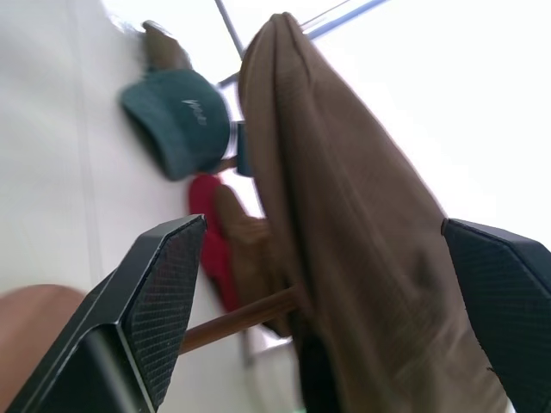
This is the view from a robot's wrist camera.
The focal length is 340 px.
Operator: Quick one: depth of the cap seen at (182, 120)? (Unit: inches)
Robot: 21.1 inches or so.
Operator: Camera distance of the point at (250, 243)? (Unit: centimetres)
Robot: Close to 49.1 centimetres.
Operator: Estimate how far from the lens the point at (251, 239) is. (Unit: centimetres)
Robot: Approximately 49.6 centimetres.
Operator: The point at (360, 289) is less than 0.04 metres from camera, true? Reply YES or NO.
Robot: NO
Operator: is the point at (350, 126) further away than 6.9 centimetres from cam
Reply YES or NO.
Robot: YES
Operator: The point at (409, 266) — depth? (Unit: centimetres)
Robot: Around 9.8 centimetres.
